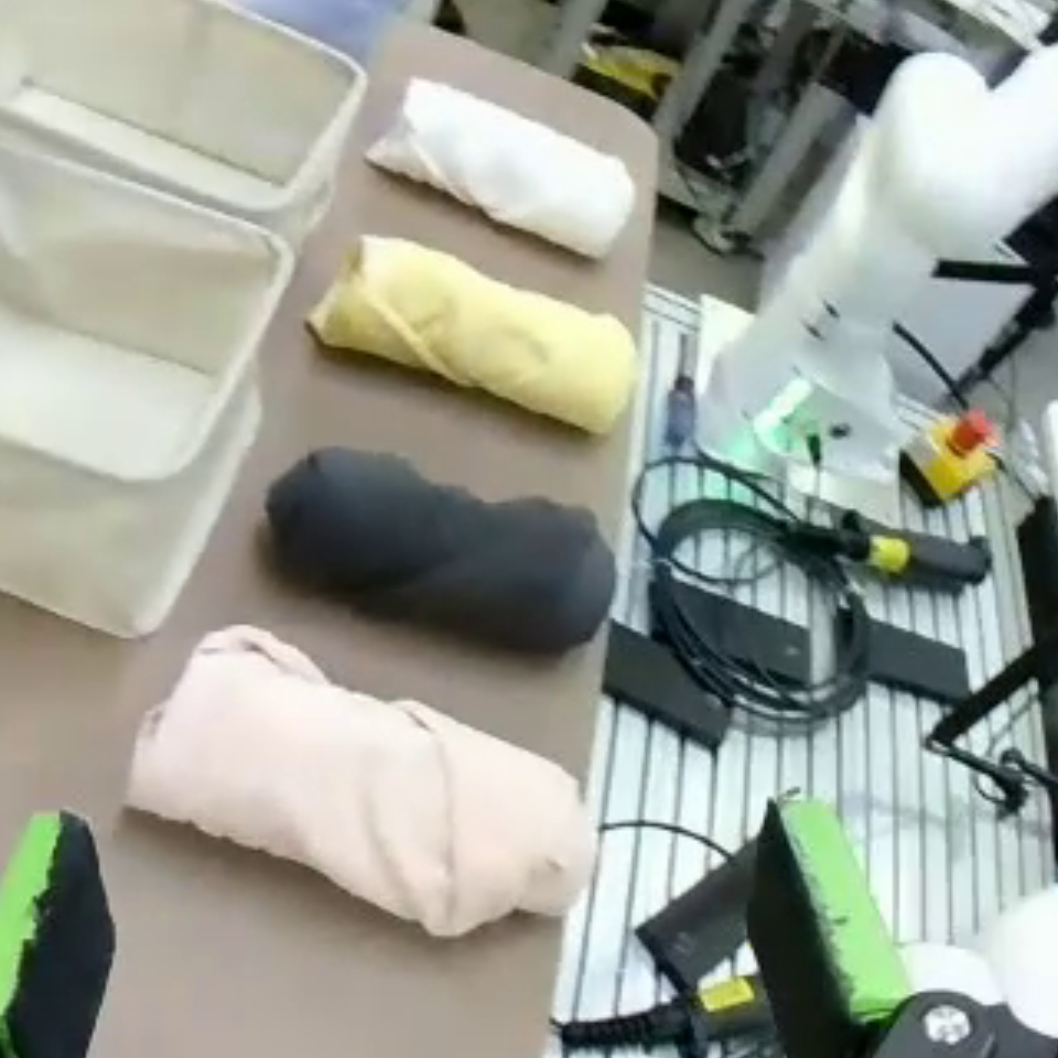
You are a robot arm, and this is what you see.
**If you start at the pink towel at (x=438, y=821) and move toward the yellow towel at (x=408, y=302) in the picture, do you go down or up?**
Up

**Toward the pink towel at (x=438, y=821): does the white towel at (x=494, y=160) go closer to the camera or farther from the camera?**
Closer

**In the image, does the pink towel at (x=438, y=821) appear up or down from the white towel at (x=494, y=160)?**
Down

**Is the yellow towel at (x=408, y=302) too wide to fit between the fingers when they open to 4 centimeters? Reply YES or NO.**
YES

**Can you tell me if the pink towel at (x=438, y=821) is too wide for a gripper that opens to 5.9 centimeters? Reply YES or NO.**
YES

